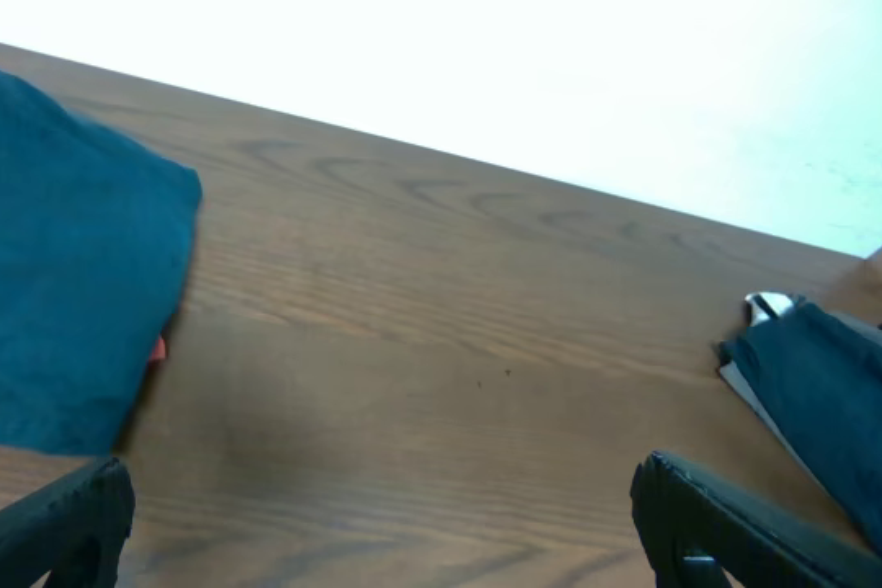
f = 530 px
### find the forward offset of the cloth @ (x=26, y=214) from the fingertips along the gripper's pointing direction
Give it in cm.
Approximately 28.4 cm.

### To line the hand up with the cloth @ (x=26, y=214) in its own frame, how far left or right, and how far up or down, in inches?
9.9 in left, then 1.5 in down.

